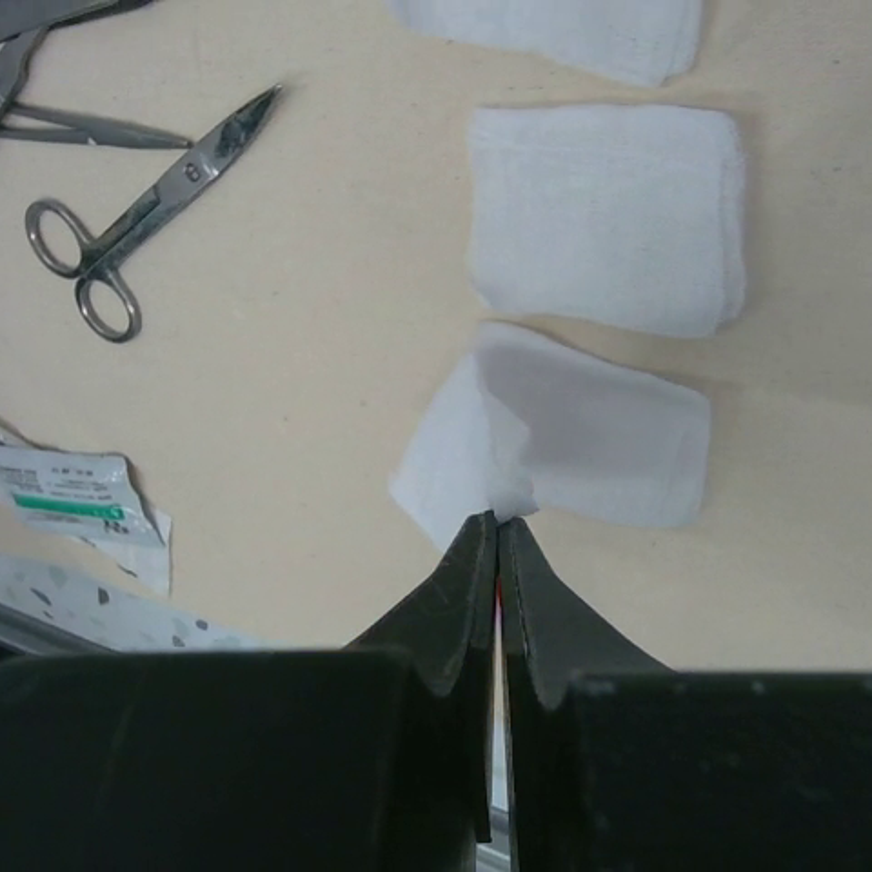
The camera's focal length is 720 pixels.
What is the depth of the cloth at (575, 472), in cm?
21.4
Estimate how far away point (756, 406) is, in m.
0.177
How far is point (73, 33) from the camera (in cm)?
20.0
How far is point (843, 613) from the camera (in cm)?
19.8
